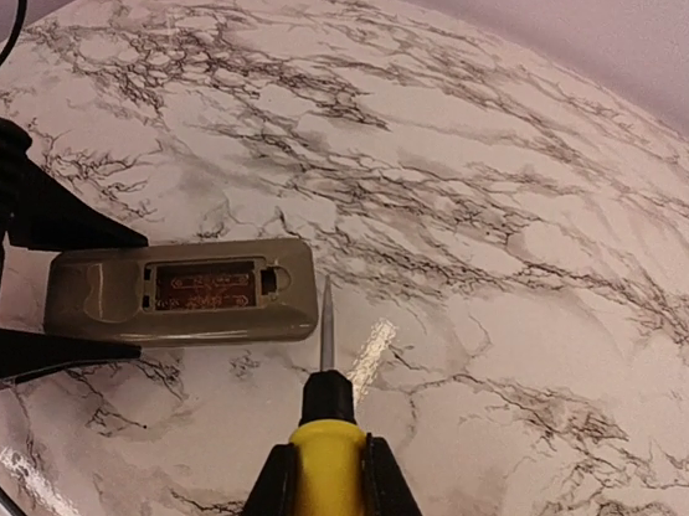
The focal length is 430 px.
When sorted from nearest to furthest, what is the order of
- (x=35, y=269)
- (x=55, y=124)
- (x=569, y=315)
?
(x=35, y=269), (x=569, y=315), (x=55, y=124)

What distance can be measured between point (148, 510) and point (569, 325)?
0.930ft

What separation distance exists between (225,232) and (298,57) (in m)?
0.242

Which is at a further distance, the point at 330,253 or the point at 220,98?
the point at 220,98

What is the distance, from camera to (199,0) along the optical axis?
1.614 ft

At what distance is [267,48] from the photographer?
16.60 inches

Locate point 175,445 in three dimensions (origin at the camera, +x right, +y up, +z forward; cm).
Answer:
(-8.6, -9.9, 19.6)

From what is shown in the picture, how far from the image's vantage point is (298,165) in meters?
0.321

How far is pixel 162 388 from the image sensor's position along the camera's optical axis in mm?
212

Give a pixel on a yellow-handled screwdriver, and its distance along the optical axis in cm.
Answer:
(327,438), 8.8 cm

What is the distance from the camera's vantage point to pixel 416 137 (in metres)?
0.362

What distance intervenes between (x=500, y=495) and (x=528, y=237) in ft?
0.627

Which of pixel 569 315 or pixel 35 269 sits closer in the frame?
pixel 35 269

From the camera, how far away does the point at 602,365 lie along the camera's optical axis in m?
0.256

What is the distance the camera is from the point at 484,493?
0.664 feet

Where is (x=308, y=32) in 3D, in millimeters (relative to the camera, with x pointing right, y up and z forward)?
(-40, 265, 455)

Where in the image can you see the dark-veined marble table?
(514, 145)

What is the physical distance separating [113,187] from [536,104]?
43.6 cm

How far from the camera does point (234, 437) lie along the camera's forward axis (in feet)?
0.670
